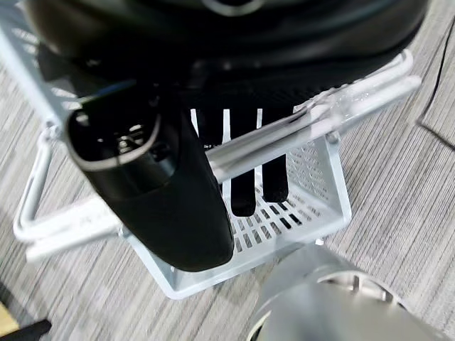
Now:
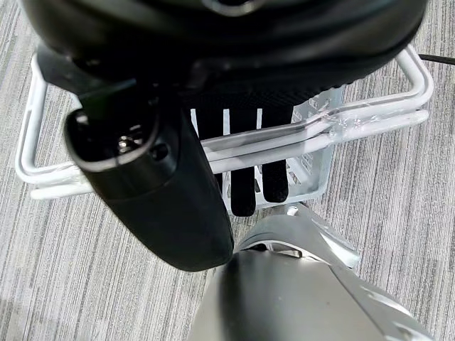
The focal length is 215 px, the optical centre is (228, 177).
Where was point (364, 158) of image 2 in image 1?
[409, 223]
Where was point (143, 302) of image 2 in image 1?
[147, 284]
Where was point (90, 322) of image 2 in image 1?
[97, 284]
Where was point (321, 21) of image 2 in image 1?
on the gripper
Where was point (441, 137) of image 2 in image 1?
out of view
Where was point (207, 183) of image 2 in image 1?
on the gripper
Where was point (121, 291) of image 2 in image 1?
[131, 267]
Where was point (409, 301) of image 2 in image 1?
out of view
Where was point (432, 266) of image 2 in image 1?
out of view
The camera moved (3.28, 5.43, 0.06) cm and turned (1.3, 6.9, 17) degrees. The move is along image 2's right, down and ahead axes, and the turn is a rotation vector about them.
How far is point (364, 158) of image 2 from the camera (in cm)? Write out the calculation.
In image 1: (409, 223)
Lens distortion: small
Without the rotation = (409, 223) rotated by (-1.3, -6.9, -17) degrees = (375, 177)
Shift in y = 177 - 158 = 19 px
Pixels from centre = 177 - 177 = 0 px
Depth = (focal length * move down - pixels from centre * move ahead) / shift = (215 * 5.43 - 0 * 0.06) / 19 = (1167.45 - 0) / 19 = 1167.45 / 19 = 61.4 cm
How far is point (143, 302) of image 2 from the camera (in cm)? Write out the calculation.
In image 1: (147, 284)
Lens distortion: small
Without the rotation = (147, 284) rotated by (-1.3, -6.9, -17) degrees = (154, 319)
Shift in y = 319 - 302 = 17 px
Pixels from centre = 319 - 177 = 142 px
Depth = (focal length * move down - pixels from centre * move ahead) / shift = (215 * 5.43 - 142 * 0.06) / 17 = (1167.45 - 8.52) / 17 = 1158.93 / 17 = 68.2 cm
